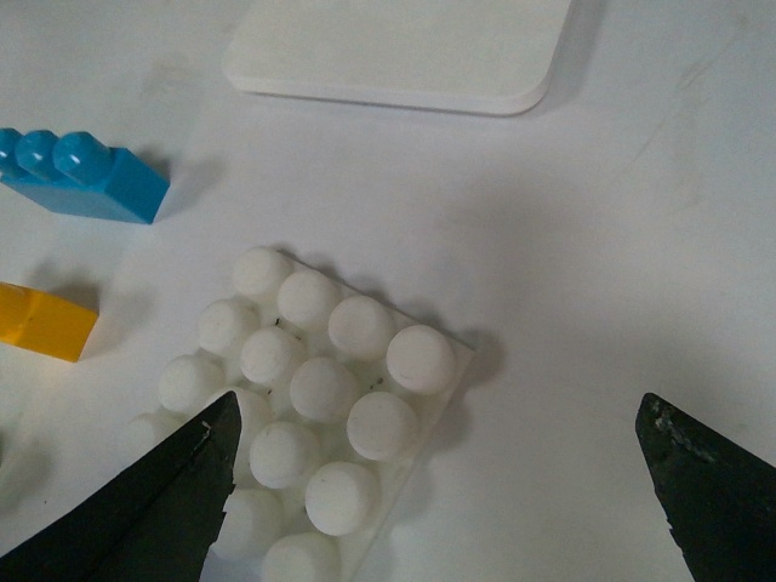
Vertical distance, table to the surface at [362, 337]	1.1 inches.
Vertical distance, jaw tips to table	4.4 inches.
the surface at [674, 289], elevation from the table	0.0 inches.
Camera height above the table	8.3 inches.
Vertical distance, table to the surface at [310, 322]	1.0 inches.
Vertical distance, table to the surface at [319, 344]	0.8 inches.
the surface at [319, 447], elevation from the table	0.9 inches.
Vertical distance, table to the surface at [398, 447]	1.0 inches.
